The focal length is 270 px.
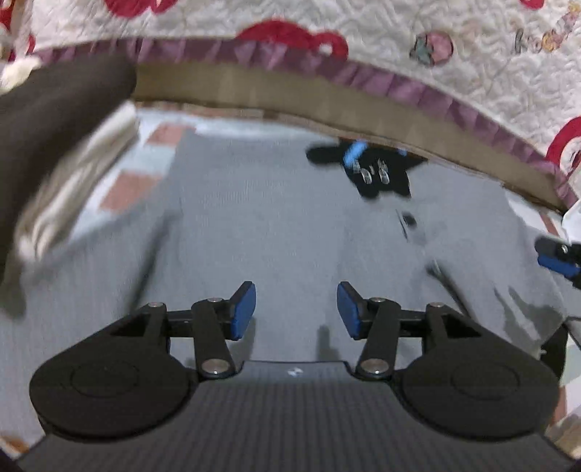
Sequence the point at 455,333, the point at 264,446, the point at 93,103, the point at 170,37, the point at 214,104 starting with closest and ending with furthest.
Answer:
the point at 264,446
the point at 455,333
the point at 93,103
the point at 170,37
the point at 214,104

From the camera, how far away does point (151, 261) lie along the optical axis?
21.8cm

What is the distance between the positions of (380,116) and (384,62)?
102 millimetres

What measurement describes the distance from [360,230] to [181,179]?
0.201 m

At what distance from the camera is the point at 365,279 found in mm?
239

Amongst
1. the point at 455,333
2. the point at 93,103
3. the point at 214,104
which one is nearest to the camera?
the point at 455,333

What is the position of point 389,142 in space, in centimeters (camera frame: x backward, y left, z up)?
(-46.9, -17.9, 15.5)

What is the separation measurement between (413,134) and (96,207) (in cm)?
51.7

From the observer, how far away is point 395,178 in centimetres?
35.5

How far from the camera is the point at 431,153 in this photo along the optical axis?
18.61 inches

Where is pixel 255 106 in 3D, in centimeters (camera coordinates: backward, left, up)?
(-45.2, 6.7, 21.2)

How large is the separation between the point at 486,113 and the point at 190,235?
0.521 metres

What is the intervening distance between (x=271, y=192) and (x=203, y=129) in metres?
0.194

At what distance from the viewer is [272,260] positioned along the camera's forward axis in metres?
0.254

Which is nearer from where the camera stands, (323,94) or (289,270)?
(289,270)

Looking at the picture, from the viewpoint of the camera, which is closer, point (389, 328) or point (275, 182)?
point (389, 328)

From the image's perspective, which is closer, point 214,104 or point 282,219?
point 282,219

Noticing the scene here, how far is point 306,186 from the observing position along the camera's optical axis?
31.3 cm

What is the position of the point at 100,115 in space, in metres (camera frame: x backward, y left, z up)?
(-0.268, 0.252, 0.144)

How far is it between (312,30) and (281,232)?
1.009 ft

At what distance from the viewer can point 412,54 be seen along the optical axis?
1.115 ft

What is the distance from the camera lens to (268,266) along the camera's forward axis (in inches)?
9.78

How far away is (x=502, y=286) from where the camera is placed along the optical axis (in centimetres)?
25.8
